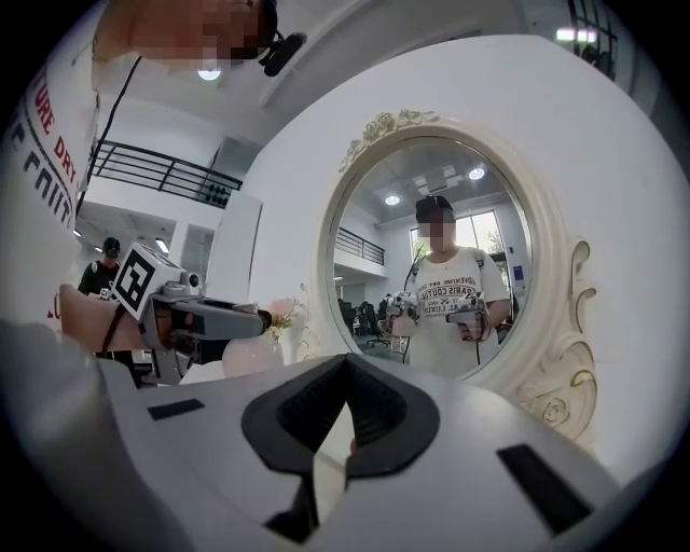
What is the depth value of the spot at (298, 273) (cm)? 54 cm
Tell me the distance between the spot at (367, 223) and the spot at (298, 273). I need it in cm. 28 cm
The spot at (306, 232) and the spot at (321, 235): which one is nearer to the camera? the spot at (321, 235)
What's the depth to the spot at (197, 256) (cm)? 327 cm
